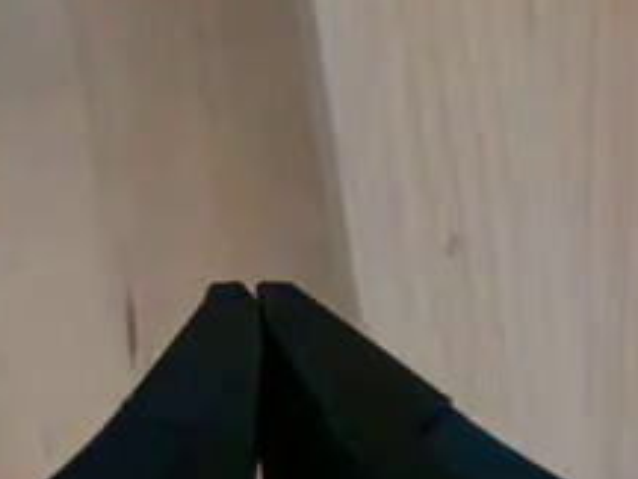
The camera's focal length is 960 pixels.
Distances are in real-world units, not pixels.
pixel (160, 184)–pixel (462, 444) distance: 28 cm
viewer distance to pixel (462, 444): 7 cm
closer to viewer pixel (160, 184) vs pixel (370, 16): Pixel (370, 16)
